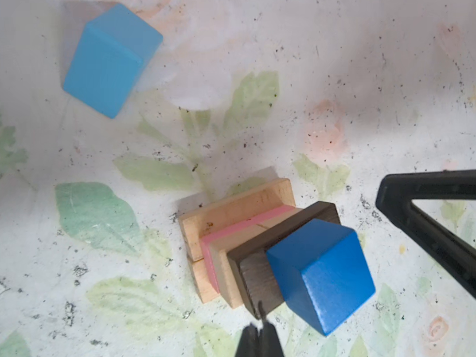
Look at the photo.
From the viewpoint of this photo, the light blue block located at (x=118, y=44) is 14.3 centimetres away.
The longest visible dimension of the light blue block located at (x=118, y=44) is 5.3 centimetres.
